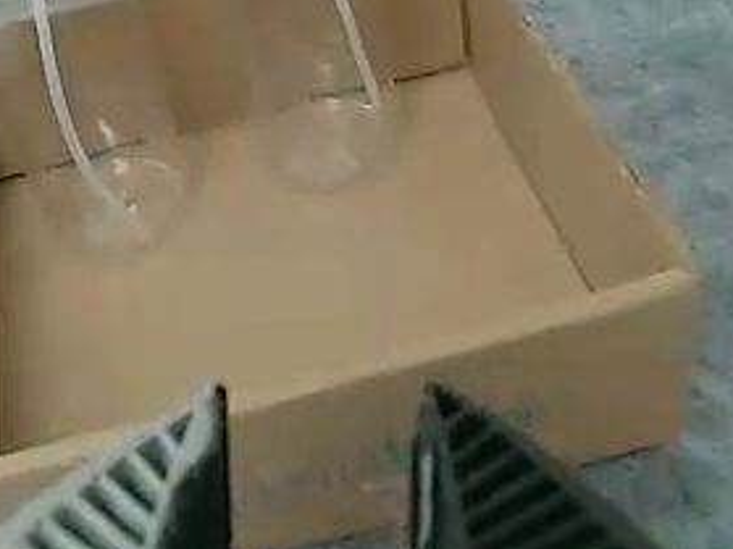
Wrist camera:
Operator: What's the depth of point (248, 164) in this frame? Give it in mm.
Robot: ~353 millimetres
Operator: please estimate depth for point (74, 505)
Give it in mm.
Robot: ~105 millimetres
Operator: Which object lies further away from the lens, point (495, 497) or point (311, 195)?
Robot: point (311, 195)
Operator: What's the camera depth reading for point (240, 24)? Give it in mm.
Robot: ~325 millimetres
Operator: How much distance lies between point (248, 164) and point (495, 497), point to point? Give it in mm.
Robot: ~254 millimetres
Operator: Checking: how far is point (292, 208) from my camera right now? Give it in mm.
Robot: ~337 millimetres
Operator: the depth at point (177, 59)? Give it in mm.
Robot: ~342 millimetres
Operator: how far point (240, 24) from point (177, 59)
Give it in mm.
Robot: ~27 millimetres
